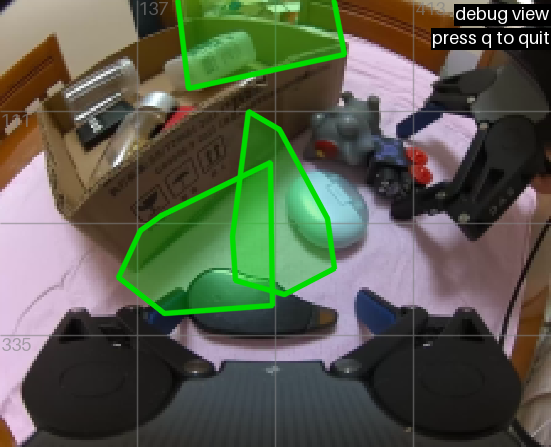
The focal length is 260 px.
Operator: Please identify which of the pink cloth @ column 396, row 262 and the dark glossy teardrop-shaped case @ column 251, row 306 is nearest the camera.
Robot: dark glossy teardrop-shaped case
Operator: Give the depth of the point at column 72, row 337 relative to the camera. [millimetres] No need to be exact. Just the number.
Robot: 65
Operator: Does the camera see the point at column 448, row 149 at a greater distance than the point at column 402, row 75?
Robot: Nope
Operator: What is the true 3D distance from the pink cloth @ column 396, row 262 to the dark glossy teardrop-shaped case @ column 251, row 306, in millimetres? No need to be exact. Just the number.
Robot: 101
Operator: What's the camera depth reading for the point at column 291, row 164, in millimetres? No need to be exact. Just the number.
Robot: 200
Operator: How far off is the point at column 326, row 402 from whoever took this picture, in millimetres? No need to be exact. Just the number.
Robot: 47
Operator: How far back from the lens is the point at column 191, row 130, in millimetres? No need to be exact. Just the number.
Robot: 121
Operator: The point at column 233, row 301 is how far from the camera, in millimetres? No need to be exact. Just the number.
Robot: 130
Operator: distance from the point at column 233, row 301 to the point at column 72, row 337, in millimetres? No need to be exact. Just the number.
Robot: 83
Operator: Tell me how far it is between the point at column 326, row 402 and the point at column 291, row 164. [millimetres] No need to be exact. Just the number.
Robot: 179
